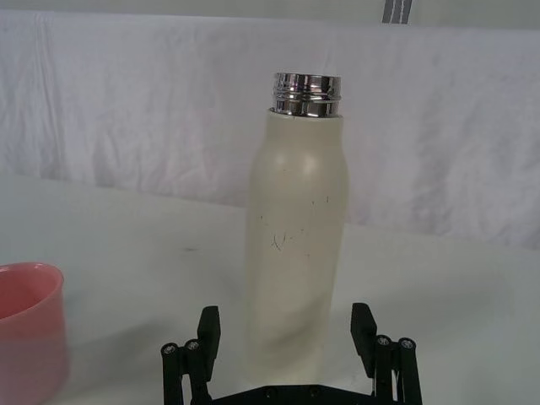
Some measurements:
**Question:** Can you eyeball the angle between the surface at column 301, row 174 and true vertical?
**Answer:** 22 degrees

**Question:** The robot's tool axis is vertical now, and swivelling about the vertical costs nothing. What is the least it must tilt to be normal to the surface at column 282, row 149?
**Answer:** 75 degrees

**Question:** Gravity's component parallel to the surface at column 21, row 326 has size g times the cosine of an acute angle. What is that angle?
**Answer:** 8 degrees

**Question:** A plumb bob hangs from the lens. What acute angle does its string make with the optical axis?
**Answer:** 69 degrees

